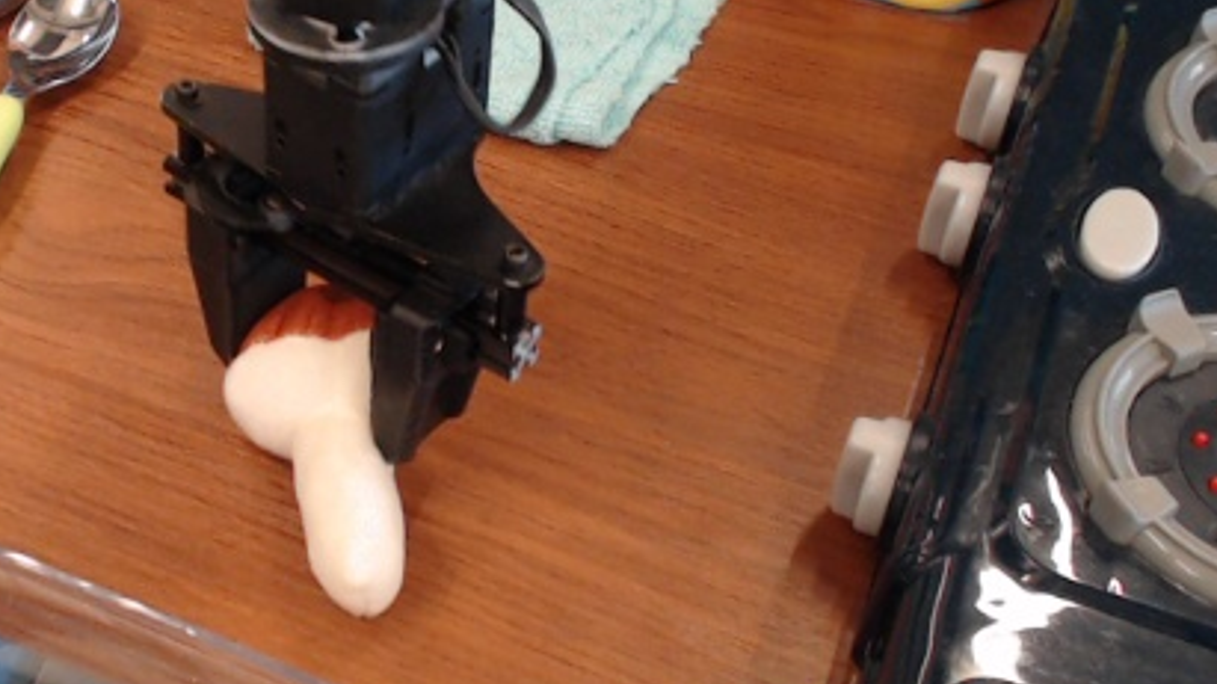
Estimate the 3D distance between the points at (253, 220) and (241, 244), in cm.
0.6
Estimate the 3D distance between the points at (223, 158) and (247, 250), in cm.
2.2
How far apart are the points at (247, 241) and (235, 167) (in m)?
0.018
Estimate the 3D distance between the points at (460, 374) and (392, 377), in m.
0.028
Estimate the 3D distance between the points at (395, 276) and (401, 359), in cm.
1.9
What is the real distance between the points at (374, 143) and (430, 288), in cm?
3.5
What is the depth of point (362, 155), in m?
0.367
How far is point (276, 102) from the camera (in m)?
0.374
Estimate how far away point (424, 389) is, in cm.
38.7
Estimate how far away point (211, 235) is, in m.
0.409
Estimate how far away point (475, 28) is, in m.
0.381
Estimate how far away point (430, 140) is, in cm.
38.6
